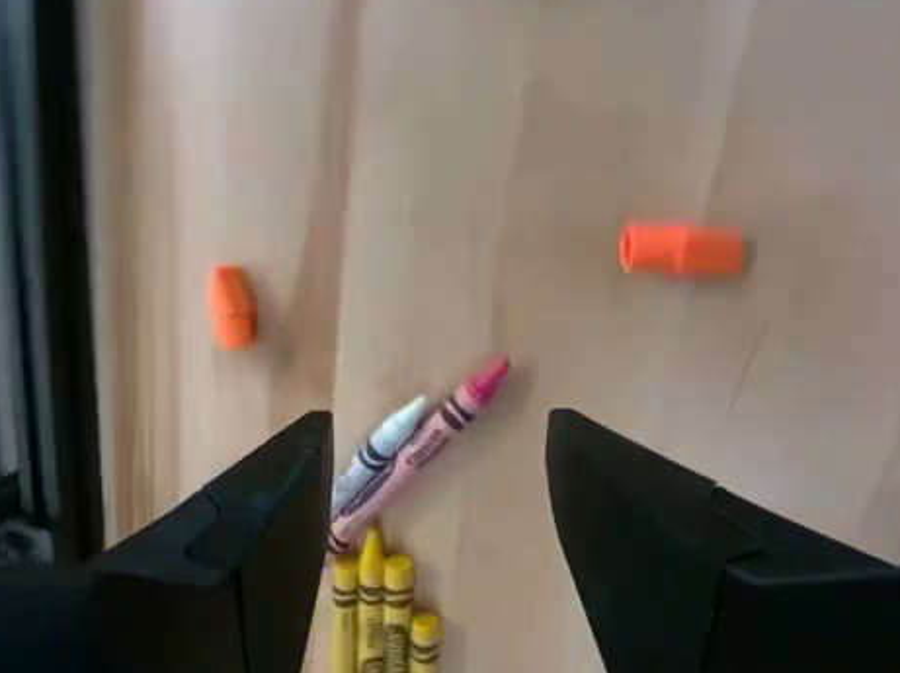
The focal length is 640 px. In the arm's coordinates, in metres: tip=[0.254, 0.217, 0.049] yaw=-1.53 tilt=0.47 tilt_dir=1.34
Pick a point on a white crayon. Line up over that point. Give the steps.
White crayon: pixel (389, 435)
Spot straight below the gripper: (529, 361)
Gap right in the picture ≈ -0.038 m
Gap up in the picture ≈ -0.025 m
Picture right, in the arm's axes = (cos(yaw), sin(yaw)) = (cos(-1.53), sin(-1.53)) = (0.041, -0.999)
Picture up, in the arm's axes = (-sin(yaw), cos(yaw)) = (0.999, 0.041)
Move = gap right × picture right + gap up × picture up = -0.038 × (0.041, -0.999) + (-0.025) × (0.999, 0.041) = (-0.027, 0.037) m
Goal = tip + move = (0.254, 0.217) + (-0.027, 0.037) = (0.227, 0.254) m
Distance to move = √((-0.027)² + 0.037²) = 0.046 m
Lined up before moving (within 0.02 m)? 0.046 ≥ 0.02, so no
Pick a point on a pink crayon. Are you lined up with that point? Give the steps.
Pink crayon: pixel (450, 418)
Spot straight below the gripper: (529, 361)
Gap right in the picture ≈ -0.021 m
Gap up in the picture ≈ -0.017 m
Picture right, in the arm's axes = (cos(yaw), sin(yaw)) = (cos(-1.53), sin(-1.53)) = (0.041, -0.999)
Picture up, in the arm's axes = (-sin(yaw), cos(yaw)) = (0.999, 0.041)
Move = gap right × picture right + gap up × picture up = -0.021 × (0.041, -0.999) + (-0.017) × (0.999, 0.041) = (-0.018, 0.020) m
Goal = tip + move = (0.254, 0.217) + (-0.018, 0.020) = (0.236, 0.237) m
Distance to move = √((-0.018)² + 0.020²) = 0.027 m
Lined up (within 0.02 m)? 0.027 ≥ 0.02, so no
